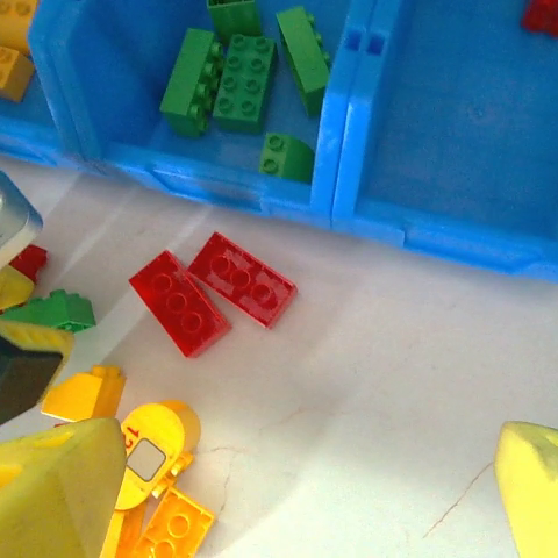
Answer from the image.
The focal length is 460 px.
Fingertips to the blue tray at 336,176, what's the distance (metres)? Number only.
Answer: 0.165
